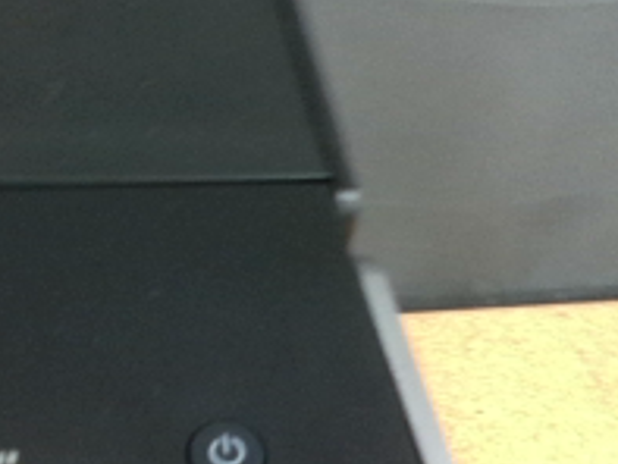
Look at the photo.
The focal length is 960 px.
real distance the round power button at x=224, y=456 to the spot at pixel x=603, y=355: 0.490 m
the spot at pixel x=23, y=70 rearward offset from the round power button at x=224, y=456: 0.066 m
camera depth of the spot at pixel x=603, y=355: 0.598 m
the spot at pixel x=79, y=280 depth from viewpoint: 0.172 m
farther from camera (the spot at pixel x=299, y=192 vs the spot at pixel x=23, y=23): The spot at pixel x=23, y=23
